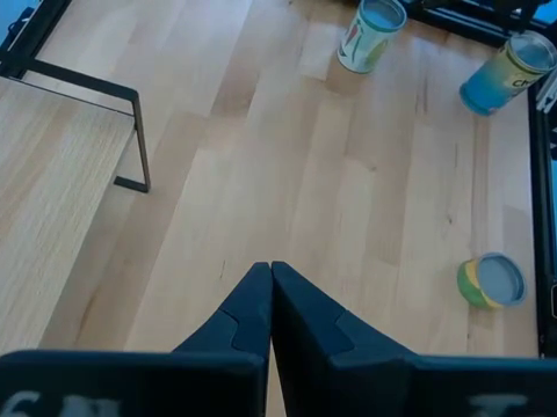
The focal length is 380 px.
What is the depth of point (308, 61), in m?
0.560
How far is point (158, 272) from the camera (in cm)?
41.7
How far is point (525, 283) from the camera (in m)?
0.441
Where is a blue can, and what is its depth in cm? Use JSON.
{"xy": [526, 58], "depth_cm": 48.7}
